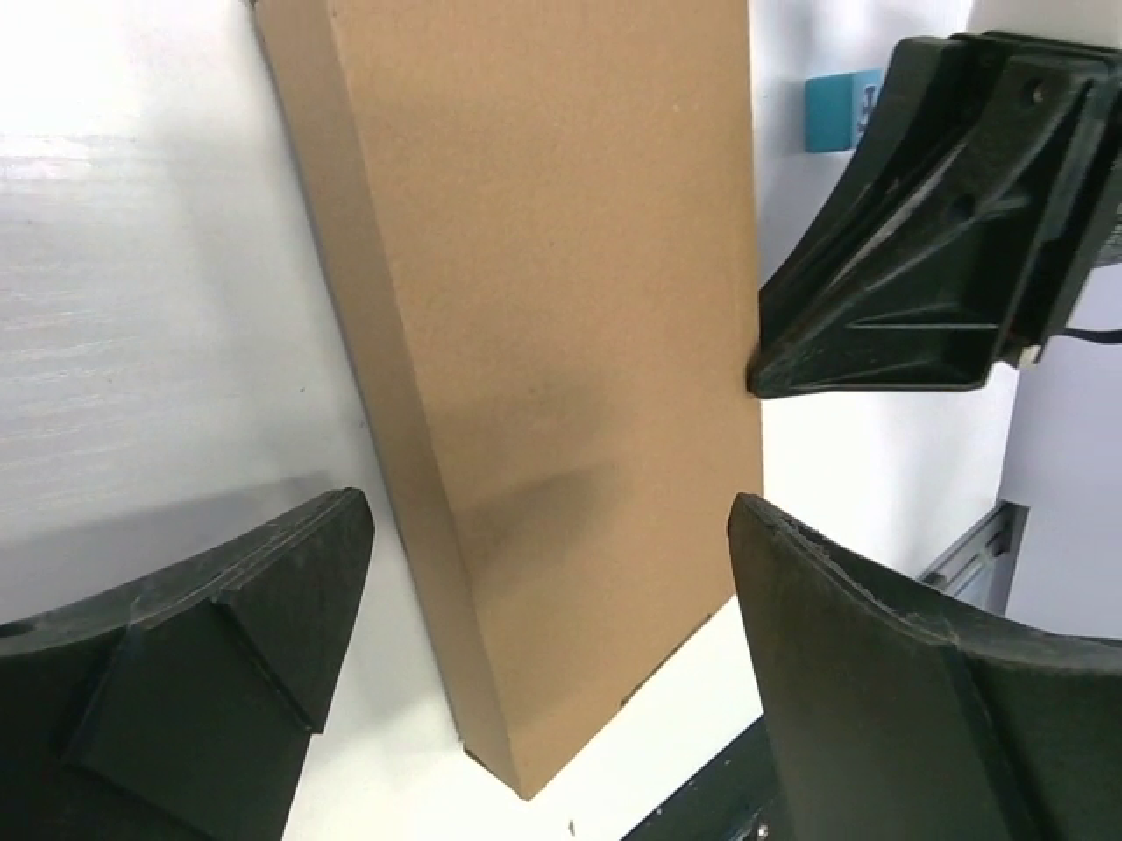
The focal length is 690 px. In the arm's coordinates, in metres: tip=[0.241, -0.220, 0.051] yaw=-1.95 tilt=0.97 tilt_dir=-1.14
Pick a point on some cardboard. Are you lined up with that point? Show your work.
Cardboard: pixel (528, 170)
Spot straight below the gripper: (506, 486)
Error right in the image ≈ 0.006 m
Error up in the image ≈ 0.069 m
Image right, in the arm's axes = (cos(yaw), sin(yaw)) = (cos(-1.95), sin(-1.95)) = (-0.370, -0.929)
Image up, in the arm's axes = (-sin(yaw), cos(yaw)) = (0.929, -0.370)
Move = error right · image right + error up · image up = 0.006 · (-0.370, -0.929) + 0.069 · (0.929, -0.370) = (0.062, -0.031) m
New position = tip + move = (0.241, -0.220) + (0.062, -0.031) = (0.303, -0.251) m
Distance to move = √(0.062² + (-0.031)²) = 0.069 m
Lined up (within 0.02 m)? 0.069 ≥ 0.02, so no
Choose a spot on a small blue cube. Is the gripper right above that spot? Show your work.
Small blue cube: pixel (838, 100)
Spot straight below the gripper: (506, 486)
Error right in the image ≈ 0.190 m
Error up in the image ≈ 0.114 m
Image right, in the arm's axes = (cos(yaw), sin(yaw)) = (cos(-1.95), sin(-1.95)) = (-0.370, -0.929)
Image up, in the arm's axes = (-sin(yaw), cos(yaw)) = (0.929, -0.370)
Move = error right · image right + error up · image up = 0.190 · (-0.370, -0.929) + 0.114 · (0.929, -0.370) = (0.036, -0.219) m
New position = tip + move = (0.241, -0.220) + (0.036, -0.219) = (0.277, -0.439) m
Distance to move = √(0.036² + (-0.219)²) = 0.222 m
Lined up (within 0.02 m)? 0.222 ≥ 0.02, so no
